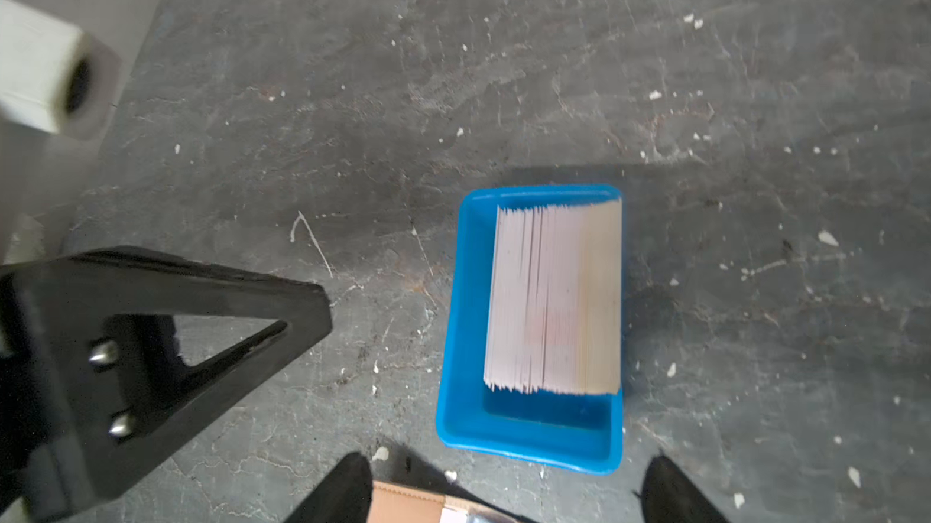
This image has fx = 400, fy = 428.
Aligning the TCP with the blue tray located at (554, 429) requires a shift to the right.
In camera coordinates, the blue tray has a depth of 20.9 centimeters.
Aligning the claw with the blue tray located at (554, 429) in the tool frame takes 2.1 centimeters to the right and 8.6 centimeters down.
